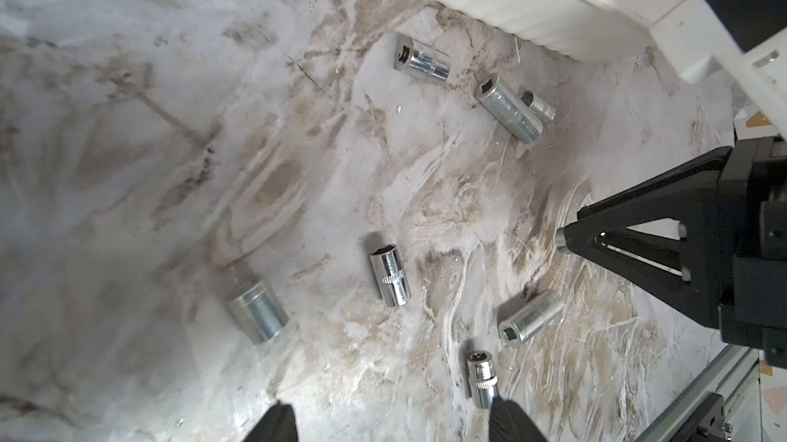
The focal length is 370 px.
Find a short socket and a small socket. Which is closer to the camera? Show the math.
Short socket: pixel (480, 359), depth: about 20.6 cm
Small socket: pixel (421, 61), depth: about 17.8 cm
Compare the depths: 17.8 < 20.6
Closer: small socket
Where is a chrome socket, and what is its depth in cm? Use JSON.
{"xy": [520, 327], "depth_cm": 21.6}
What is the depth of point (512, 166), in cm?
23.5
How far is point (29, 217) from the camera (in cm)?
10.8
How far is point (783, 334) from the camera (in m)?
0.139
